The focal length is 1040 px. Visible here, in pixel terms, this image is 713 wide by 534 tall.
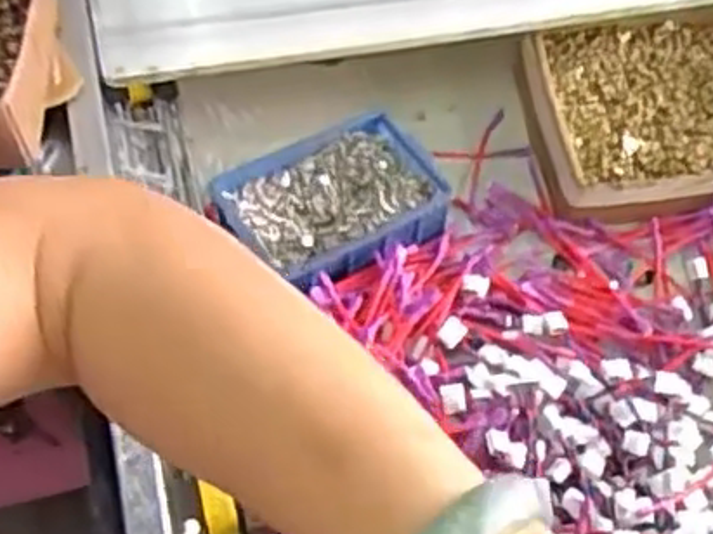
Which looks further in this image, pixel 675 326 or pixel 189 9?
pixel 189 9

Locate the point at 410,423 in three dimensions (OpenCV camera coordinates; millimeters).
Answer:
(16, 45, 297)

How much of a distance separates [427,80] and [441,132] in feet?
0.145

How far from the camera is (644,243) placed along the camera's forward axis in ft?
2.520

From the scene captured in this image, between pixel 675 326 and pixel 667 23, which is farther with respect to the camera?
pixel 667 23

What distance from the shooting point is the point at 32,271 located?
328mm

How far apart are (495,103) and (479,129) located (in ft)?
0.082

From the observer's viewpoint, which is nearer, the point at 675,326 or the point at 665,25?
the point at 675,326

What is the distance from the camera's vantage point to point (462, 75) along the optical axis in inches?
34.00

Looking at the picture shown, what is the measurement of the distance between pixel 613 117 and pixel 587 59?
0.065 m

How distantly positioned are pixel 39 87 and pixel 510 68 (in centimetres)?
36.2

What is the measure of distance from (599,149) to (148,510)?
428mm

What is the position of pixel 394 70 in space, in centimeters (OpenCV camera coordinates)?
(3.4, -16.1, 86.8)

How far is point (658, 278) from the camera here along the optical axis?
742 mm

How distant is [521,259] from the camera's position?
0.747 meters

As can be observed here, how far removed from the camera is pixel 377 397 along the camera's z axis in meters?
0.301

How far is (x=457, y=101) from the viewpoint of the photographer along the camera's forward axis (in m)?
0.872

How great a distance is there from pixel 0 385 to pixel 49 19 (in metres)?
0.496

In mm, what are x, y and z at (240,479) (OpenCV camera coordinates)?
(-35, 65, 317)

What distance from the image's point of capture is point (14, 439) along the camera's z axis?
3.294ft

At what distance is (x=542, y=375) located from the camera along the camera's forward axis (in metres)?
0.665
